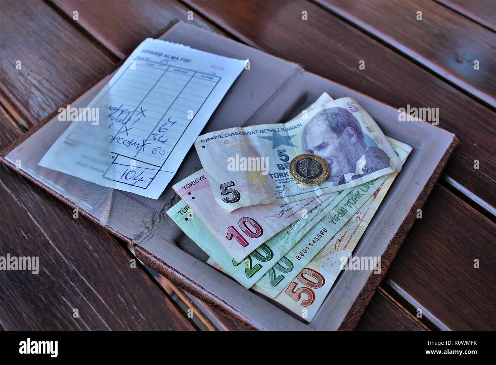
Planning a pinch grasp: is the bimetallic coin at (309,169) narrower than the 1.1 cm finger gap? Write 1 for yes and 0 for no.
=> 0
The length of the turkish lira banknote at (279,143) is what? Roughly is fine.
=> ~12 cm.
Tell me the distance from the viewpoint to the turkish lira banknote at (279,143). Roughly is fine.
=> ~31 cm.
